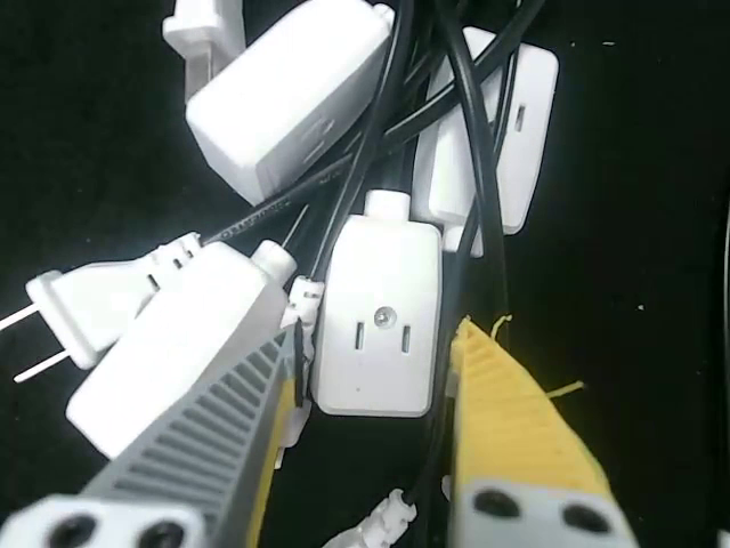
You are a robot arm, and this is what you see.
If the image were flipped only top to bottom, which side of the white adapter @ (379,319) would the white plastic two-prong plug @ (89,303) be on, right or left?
left

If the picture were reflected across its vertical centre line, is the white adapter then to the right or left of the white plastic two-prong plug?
left

